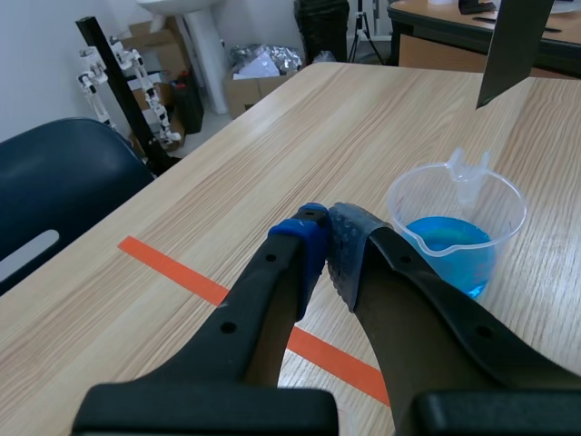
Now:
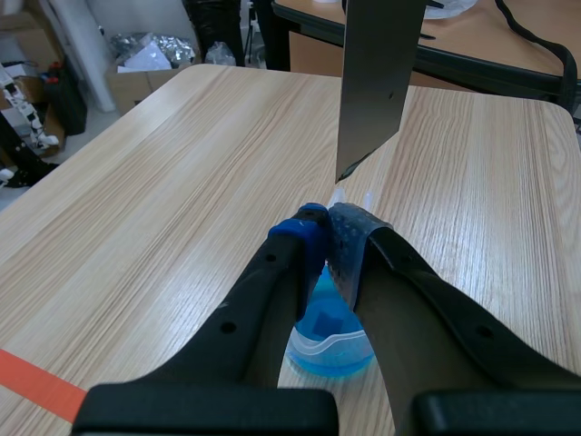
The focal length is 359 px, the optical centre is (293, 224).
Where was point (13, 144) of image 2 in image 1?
[147, 139]
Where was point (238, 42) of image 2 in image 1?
[343, 51]
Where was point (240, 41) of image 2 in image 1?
[345, 50]
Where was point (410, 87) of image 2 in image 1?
[530, 78]
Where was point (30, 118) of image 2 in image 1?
[161, 117]
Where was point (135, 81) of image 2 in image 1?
[247, 87]
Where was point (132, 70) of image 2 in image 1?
[246, 77]
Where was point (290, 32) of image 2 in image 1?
[402, 35]
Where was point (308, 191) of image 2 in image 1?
[421, 164]
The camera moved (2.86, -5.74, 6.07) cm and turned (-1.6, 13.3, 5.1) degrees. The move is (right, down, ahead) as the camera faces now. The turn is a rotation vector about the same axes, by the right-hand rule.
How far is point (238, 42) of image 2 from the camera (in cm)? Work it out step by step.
In image 1: (343, 51)
Lens distortion: small
Corrected for the turn = (343, 51) rotated by (1.6, -13.3, -5.1) degrees = (243, 38)
Disparity in x = 243 - 238 = 5 px, too small to triangulate
Estimated depth ≈ 221.0 cm
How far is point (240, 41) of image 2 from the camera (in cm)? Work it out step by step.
In image 1: (345, 50)
Lens distortion: small
Corrected for the turn = (345, 50) rotated by (1.6, -13.3, -5.1) degrees = (245, 37)
Disparity in x = 245 - 240 = 5 px, too small to triangulate
Estimated depth ≈ 221.2 cm
